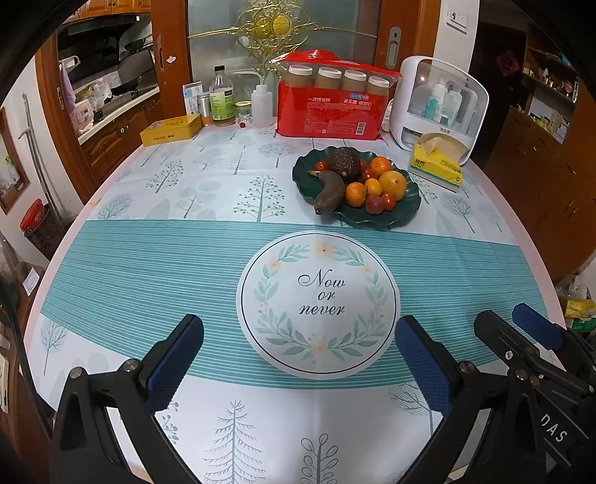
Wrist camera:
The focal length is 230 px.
1. whats closer to the camera the brown overripe banana at column 330, row 192 or the white storage box at column 443, row 101
the brown overripe banana
2. I want to know how far the spot at pixel column 280, row 349 is from the camera.
0.230 m
3. From the camera, how far is the yellow tissue pack at column 436, row 164?
0.423 m
4. Estimate the distance from the camera to the spot at pixel column 430, row 221.
0.369 m
5. At what distance from the camera does the dark avocado at column 345, row 163 appear?
0.374 m
